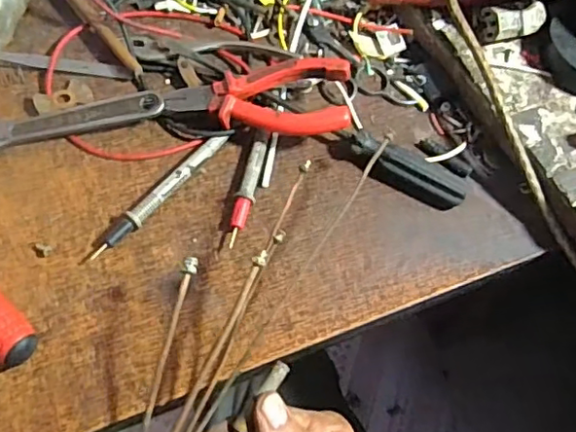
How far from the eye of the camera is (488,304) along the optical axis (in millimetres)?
1152

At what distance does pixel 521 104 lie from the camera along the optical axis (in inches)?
14.73

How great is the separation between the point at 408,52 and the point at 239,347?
24.7cm

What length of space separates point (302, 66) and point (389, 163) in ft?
0.274

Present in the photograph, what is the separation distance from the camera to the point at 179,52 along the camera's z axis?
388mm

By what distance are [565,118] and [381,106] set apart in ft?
0.384

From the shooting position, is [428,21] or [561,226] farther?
[428,21]

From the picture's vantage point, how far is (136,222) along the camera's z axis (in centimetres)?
34.0

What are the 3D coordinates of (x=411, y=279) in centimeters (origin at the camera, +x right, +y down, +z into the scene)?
(7.2, 3.5, 35.1)

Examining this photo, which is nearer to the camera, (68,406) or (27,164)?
(68,406)

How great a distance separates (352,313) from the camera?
339 mm

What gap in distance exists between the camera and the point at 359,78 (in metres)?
0.409

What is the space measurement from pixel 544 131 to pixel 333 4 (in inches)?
7.31

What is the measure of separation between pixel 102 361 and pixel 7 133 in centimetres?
15.5

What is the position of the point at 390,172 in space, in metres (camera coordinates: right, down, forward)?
(0.065, -0.029, 0.369)

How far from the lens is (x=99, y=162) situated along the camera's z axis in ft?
1.197

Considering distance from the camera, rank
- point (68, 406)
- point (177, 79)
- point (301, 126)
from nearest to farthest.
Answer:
point (68, 406)
point (301, 126)
point (177, 79)

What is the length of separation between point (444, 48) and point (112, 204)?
0.246 meters

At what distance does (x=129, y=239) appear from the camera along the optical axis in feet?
1.129

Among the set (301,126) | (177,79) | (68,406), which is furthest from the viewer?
(177,79)

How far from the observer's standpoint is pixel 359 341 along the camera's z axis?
114.2 cm

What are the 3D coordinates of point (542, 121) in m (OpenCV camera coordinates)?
(0.162, -0.062, 0.370)
